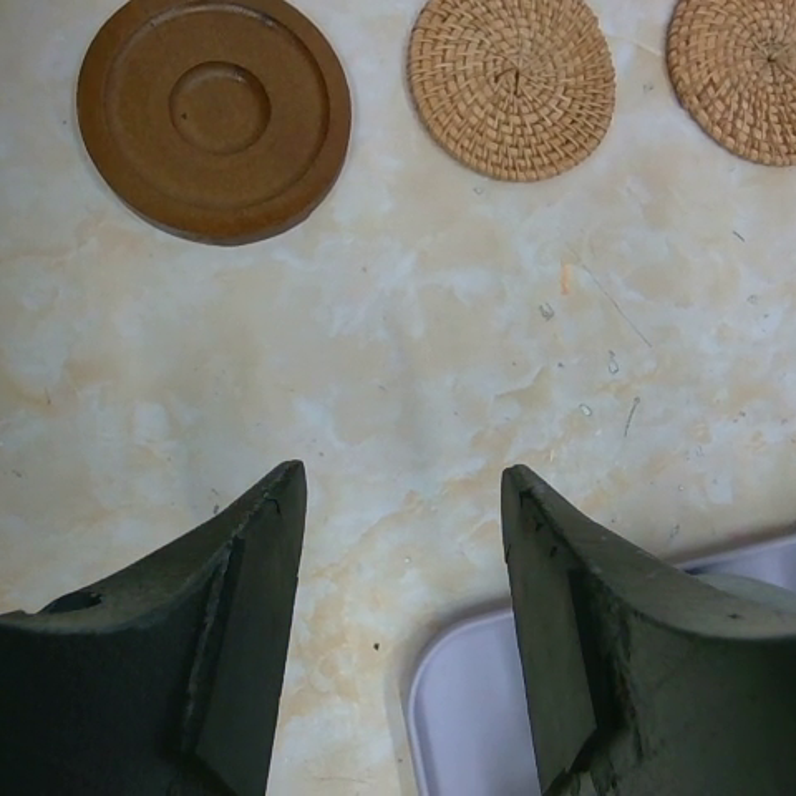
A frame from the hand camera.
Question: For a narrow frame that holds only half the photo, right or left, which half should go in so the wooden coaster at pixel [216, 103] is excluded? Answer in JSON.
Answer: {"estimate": "right"}

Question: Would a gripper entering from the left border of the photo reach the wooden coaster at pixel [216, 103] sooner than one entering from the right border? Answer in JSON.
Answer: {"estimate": "yes"}

